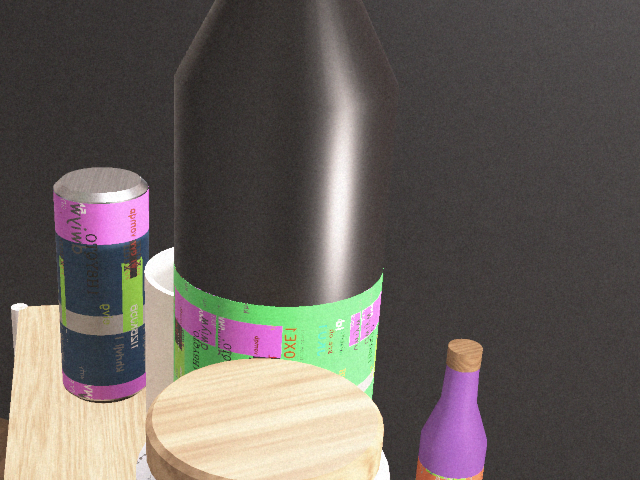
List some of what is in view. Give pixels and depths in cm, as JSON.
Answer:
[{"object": "bottle", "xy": [455, 421], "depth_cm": 85.6}]

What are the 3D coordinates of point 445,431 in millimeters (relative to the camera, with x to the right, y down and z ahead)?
(110, 168, 859)

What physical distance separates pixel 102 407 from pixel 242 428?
292mm

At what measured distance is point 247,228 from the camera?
1.185 ft

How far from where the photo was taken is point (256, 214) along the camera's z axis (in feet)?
1.175

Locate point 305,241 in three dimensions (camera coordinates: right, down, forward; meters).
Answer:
(-0.005, 0.001, 0.363)

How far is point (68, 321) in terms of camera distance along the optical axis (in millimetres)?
568

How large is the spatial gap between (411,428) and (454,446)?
1.212 ft

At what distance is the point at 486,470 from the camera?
47.18 inches

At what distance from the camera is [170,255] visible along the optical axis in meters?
0.540

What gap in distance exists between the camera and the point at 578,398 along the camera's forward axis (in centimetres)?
111.7

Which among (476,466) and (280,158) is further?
(476,466)

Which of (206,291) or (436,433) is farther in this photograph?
(436,433)

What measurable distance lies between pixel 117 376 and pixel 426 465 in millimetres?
387

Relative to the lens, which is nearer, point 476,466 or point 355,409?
point 355,409

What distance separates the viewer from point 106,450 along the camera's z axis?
1.780 feet

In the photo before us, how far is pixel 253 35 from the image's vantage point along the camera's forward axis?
1.137 ft

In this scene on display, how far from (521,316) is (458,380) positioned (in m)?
0.289
